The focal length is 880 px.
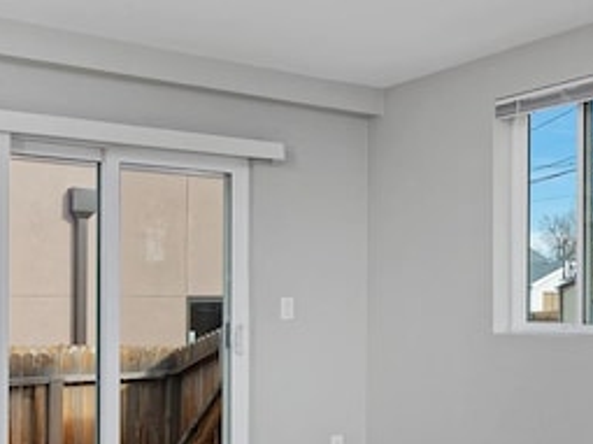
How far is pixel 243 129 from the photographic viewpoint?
17.0 feet

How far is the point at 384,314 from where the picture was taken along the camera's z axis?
211 inches

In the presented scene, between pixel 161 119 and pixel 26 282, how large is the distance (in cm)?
110

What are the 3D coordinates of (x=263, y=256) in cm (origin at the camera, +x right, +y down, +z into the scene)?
(-18, 21, 515)

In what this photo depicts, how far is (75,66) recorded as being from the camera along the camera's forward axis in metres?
4.53

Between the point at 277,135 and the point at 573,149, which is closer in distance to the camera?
the point at 573,149

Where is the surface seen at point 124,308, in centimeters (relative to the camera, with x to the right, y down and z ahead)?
(-87, 46, 469)

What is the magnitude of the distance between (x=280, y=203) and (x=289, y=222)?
12cm

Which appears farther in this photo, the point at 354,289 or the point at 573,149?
the point at 354,289

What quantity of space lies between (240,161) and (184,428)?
1.52 meters

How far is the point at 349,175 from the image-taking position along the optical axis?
5516 mm

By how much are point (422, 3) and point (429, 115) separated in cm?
124

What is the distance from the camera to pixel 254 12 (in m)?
4.14

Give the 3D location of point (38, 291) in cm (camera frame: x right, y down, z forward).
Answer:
(-125, 36, 452)

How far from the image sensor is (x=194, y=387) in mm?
4909

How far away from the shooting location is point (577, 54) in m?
4.16

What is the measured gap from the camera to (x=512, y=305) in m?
4.59

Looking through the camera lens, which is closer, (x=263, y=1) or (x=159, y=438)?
(x=263, y=1)

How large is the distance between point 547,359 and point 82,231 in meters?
2.43

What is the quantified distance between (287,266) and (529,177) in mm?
1519

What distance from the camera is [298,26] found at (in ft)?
14.2
